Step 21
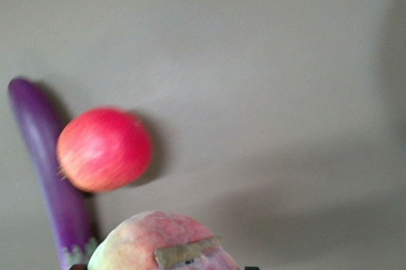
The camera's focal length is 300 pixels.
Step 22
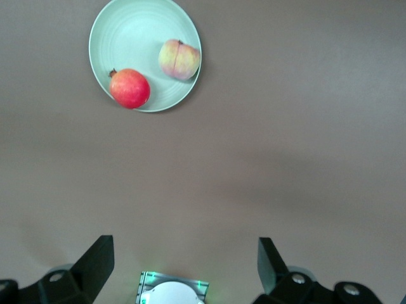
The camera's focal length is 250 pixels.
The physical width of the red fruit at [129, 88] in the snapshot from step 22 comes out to 80 mm.
